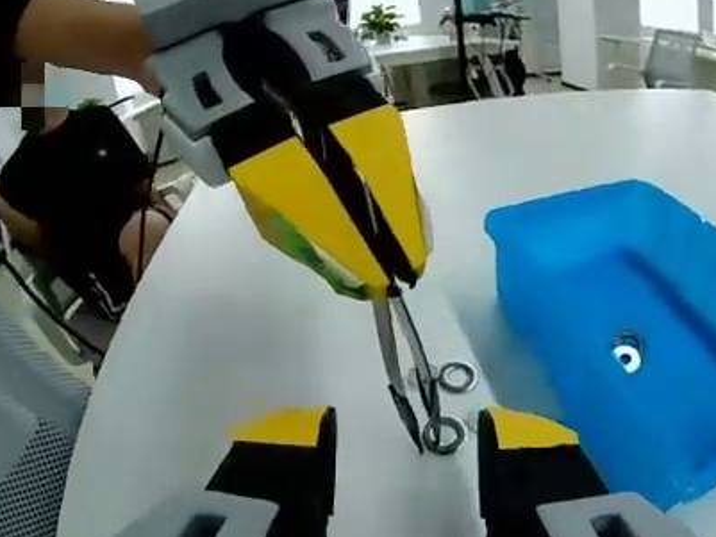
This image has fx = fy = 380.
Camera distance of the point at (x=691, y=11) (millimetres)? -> The camera is 2601 millimetres from the point at (x=691, y=11).
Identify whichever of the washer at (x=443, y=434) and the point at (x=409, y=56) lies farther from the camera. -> The farther one is the point at (x=409, y=56).
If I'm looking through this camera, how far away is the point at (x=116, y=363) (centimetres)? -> The camera is 22.3 centimetres from the point at (x=116, y=363).
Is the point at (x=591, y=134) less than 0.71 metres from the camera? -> yes
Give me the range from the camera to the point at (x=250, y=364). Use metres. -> Around 0.206 metres.
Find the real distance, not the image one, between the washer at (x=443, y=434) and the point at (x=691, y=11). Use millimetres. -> About 6082 millimetres.
